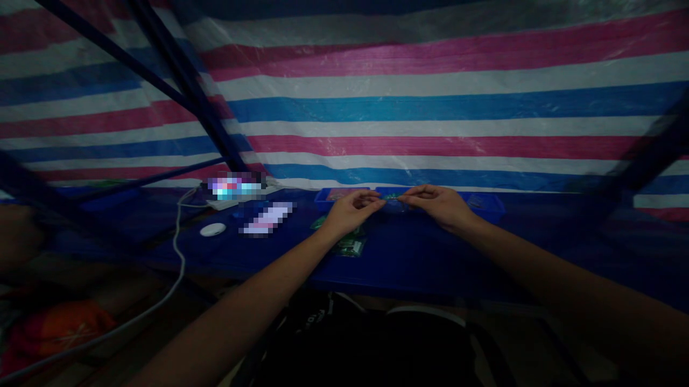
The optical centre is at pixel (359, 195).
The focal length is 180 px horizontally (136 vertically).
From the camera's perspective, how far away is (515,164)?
516 millimetres

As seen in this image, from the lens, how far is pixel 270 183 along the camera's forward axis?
24.93 inches

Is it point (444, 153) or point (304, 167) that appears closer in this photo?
point (444, 153)

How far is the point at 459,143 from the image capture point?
510 millimetres

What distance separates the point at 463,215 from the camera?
281 mm

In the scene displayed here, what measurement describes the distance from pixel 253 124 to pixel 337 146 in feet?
0.900

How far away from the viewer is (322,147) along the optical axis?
52.7 cm

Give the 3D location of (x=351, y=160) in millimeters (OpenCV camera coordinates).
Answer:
(-25, -152, 571)

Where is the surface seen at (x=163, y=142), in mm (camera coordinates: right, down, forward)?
(-723, -262, 649)

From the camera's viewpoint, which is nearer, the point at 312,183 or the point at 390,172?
the point at 390,172

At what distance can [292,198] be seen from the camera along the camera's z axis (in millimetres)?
689

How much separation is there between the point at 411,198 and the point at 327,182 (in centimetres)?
40.3

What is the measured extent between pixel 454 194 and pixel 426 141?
29.3 centimetres

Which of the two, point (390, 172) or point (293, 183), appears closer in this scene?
point (390, 172)

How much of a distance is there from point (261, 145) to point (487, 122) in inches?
27.38

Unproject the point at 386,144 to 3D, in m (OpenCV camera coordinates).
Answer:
(0.082, -0.207, 0.534)

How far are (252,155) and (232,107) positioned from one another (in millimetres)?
187

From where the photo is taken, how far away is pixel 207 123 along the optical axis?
545 millimetres

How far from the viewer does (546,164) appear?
1.626 feet

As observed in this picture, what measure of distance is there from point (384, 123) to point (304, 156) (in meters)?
0.301

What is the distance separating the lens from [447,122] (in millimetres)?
485
